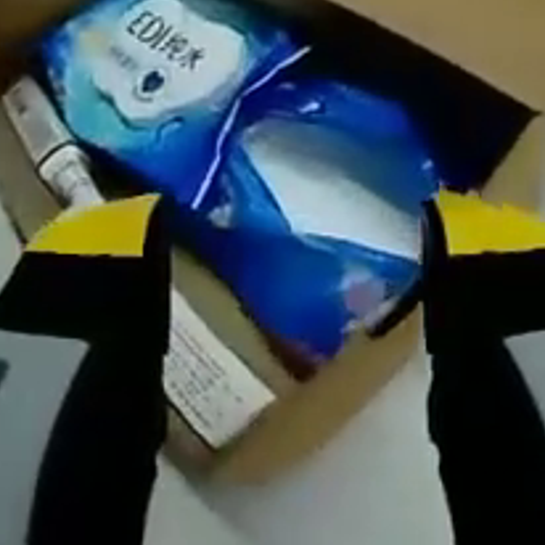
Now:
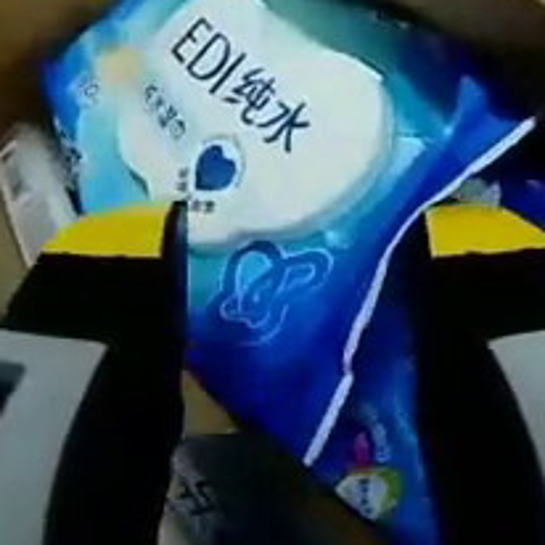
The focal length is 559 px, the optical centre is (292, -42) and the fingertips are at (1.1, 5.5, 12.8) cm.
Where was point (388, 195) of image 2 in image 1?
[239, 84]
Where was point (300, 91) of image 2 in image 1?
[201, 43]
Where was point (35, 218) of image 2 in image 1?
[34, 126]
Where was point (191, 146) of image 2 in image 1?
[139, 74]
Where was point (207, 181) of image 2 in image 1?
[148, 88]
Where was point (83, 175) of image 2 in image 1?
[67, 101]
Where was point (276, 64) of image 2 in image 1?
[189, 32]
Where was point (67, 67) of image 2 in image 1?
[58, 40]
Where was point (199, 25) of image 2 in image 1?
[145, 14]
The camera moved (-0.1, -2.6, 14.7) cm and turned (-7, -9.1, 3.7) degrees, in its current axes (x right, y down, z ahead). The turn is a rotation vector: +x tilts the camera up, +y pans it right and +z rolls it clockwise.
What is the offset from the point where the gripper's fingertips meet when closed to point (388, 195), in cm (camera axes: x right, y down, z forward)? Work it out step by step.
Match in image 1: (239, 84)
Lens distortion: large, but it mostly cancels out here
Without the rotation = (239, 84) rotated by (7, 9.1, -3.7) degrees = (334, 14)
Disparity in y = 14 - 195 = -181 px
Pixels from centre = 14 - (-42) = 56 px
Depth = (focal length * move down - pixels from centre * move ahead) / disparity = (559 * (-2.6) - 56 * 14.7) / (-181) = (-1453.4 - 823.2) / (-181) = -2276.6 / (-181) = 12.6 cm
Right of the camera ~ 2.3 cm
Down from the camera ~ 5.8 cm
Offset = (right, down, depth) - fingertips = (2.3, 5.8, 12.6) - (1.1, 5.5, 12.8) = (1.2, 0.3, -0.2) cm
Between the fingers? yes
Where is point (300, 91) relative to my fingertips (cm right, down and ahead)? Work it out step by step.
Match in image 1: (201, 43)
Lens distortion: small
Without the rotation = (201, 43) rotated by (7, 9.1, -3.7) degrees = (294, -24)
Disparity in y = -24 - 91 = -115 px
Pixels from centre = -24 - (-42) = 18 px
Depth = (focal length * move down - pixels from centre * move ahead) / disparity = (559 * (-2.6) - 18 * 14.7) / (-115) = (-1453.4 - 264.6) / (-115) = -1718 / (-115) = 14.9 cm
Right of the camera = (x - centre x) * depth / focal length = (300 - 292) * 14.9 / 559 = 0.2 cm
Down from the camera = (y - centre y) * depth / focal length = (91 - (-42)) * 14.9 / 559 = 3.5 cm
Offset = (right, down, depth) - fingertips = (0.2, 3.5, 14.9) - (1.1, 5.5, 12.8) = (-0.9, -2.0, 2.1) cm
Between the fingers? no
